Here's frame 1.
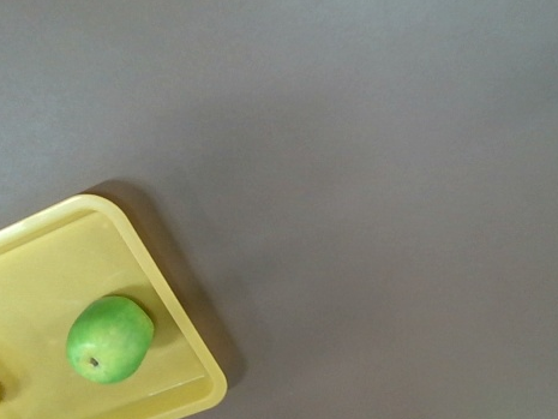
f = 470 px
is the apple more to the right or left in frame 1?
left
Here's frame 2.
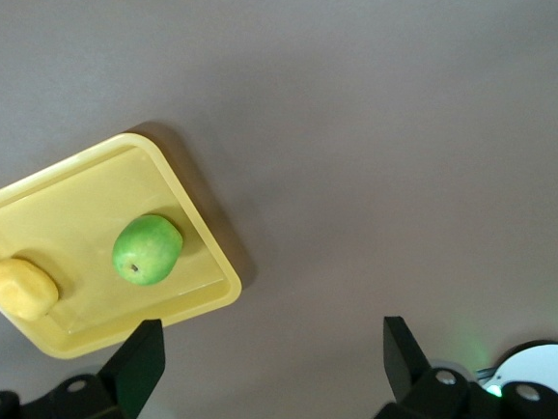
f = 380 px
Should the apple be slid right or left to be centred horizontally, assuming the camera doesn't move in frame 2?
right
